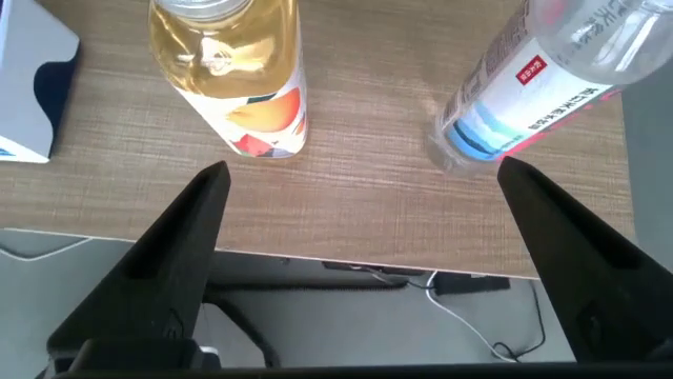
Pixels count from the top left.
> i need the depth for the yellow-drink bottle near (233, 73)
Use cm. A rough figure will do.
14 centimetres
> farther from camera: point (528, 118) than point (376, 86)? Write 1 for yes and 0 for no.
0
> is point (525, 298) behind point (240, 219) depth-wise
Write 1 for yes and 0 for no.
1
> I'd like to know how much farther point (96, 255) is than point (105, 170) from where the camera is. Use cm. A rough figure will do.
68 centimetres
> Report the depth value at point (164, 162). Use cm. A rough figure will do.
28 centimetres
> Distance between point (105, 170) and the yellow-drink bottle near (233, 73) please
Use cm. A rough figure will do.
21 centimetres
